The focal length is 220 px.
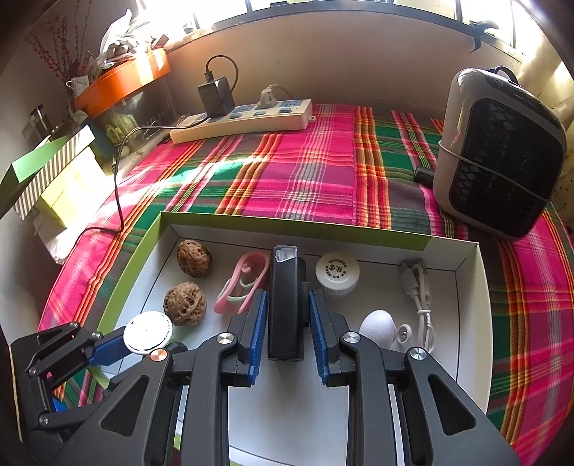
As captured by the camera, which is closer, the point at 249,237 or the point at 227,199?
the point at 249,237

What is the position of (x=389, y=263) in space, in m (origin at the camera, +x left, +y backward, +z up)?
(-0.071, -0.139, -0.016)

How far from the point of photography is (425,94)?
11.18 inches

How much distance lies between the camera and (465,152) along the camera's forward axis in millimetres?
108

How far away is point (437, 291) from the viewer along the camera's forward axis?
0.122 meters

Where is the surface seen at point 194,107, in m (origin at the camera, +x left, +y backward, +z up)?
(0.233, -0.462, 0.344)

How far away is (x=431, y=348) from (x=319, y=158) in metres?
0.211

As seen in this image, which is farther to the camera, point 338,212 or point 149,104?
point 149,104

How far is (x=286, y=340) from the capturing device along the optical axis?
10.0 centimetres

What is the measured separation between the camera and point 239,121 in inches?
11.64

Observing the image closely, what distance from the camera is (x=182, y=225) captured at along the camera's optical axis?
17.2 centimetres

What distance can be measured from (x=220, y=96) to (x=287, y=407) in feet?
1.274

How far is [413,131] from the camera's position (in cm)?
25.8

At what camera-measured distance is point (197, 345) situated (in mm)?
129

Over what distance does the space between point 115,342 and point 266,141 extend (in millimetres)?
280

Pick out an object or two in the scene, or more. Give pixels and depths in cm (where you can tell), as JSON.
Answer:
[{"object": "power strip", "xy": [244, 120], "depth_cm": 29.2}, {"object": "white cable", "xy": [418, 287]}, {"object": "pink clip", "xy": [244, 283], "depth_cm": 13.7}, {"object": "white cap", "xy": [148, 332], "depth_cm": 10.5}, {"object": "white round jar", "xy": [337, 272], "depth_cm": 12.6}, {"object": "orange tray", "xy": [122, 82]}]

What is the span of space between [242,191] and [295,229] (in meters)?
0.100

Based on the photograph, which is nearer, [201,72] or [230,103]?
[230,103]
